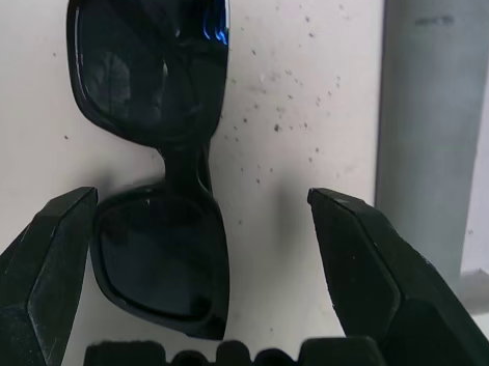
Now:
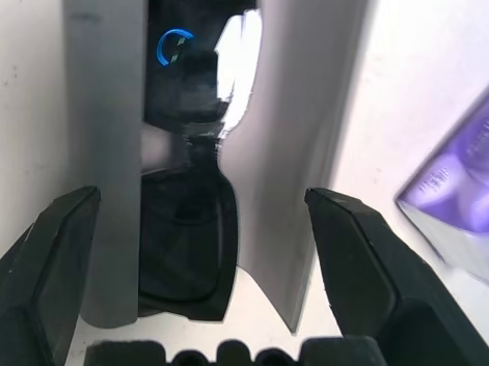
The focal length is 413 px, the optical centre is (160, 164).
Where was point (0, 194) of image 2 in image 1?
hidden
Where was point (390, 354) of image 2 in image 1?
on the gripper
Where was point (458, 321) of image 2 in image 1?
on the gripper
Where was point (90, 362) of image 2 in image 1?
on the gripper
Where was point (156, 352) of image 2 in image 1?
on the gripper
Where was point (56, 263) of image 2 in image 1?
on the gripper
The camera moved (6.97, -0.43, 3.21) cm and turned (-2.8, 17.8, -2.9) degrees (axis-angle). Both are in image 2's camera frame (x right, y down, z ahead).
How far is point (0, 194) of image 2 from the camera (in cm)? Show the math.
Match in image 1: hidden, so can't triangulate
Depth by eye: about 15.0 cm
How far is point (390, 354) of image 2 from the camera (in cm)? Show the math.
Match in image 1: it moves with the camera, so can't triangulate
Depth by eye: about 8.2 cm
